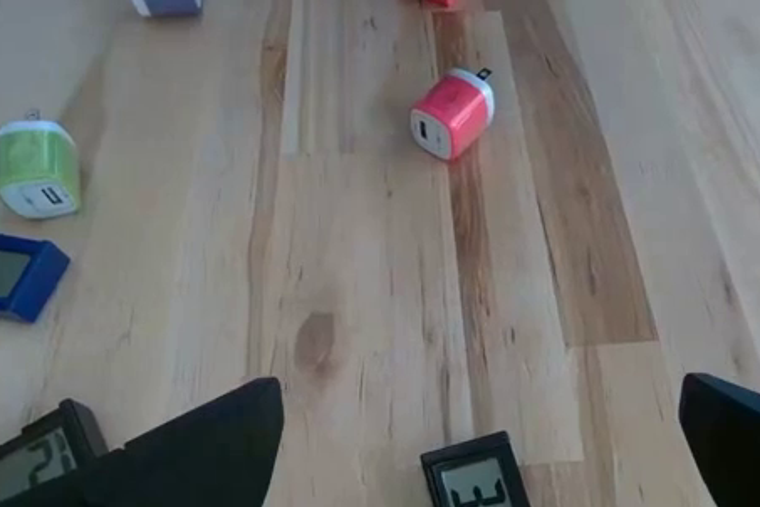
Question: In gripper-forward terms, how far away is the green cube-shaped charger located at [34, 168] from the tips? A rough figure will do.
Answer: Roughly 15cm.

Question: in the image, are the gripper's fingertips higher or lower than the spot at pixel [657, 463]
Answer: Higher.

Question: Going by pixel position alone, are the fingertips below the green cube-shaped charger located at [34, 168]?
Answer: Yes.

